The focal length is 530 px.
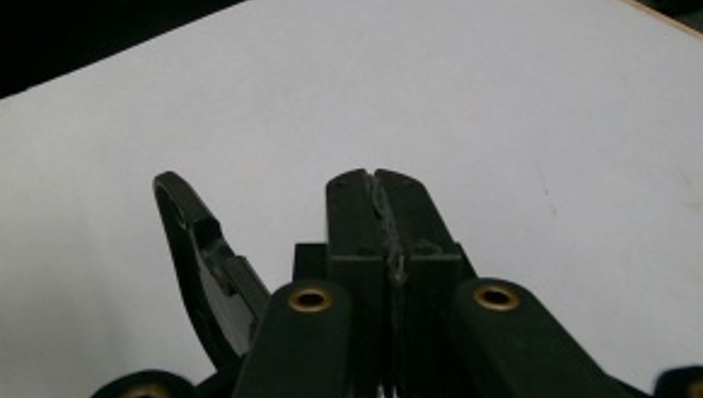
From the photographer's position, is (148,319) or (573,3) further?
(573,3)

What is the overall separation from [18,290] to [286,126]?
7.49 inches

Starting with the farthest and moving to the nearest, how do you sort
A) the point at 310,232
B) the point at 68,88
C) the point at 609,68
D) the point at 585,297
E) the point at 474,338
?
the point at 68,88 > the point at 609,68 > the point at 310,232 > the point at 585,297 > the point at 474,338

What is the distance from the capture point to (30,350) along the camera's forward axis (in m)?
0.272

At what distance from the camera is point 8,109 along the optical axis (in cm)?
39.9

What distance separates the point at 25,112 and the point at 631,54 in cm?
45.1

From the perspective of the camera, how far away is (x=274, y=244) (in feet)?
0.973

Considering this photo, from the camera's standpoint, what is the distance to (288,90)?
37.8 centimetres

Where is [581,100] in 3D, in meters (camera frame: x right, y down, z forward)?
(0.148, -0.065, 0.345)

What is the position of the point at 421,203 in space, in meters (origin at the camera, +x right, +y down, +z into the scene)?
(0.012, 0.001, 0.093)

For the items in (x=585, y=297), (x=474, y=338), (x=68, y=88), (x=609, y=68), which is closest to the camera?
(x=474, y=338)

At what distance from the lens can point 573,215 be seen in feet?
0.952

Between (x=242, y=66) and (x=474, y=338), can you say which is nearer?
(x=474, y=338)

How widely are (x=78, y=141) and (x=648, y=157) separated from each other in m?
0.373

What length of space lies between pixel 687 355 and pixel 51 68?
1.049 m

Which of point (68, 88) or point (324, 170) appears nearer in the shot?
point (324, 170)

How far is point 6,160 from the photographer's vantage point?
0.364 m

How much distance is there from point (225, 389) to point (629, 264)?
25.8 cm

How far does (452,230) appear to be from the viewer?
292mm

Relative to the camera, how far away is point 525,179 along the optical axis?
308 millimetres

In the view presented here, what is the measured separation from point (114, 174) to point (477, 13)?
0.298 metres

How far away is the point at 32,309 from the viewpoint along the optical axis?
0.943 feet

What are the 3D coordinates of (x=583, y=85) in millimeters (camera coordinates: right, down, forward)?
(154, -76, 353)
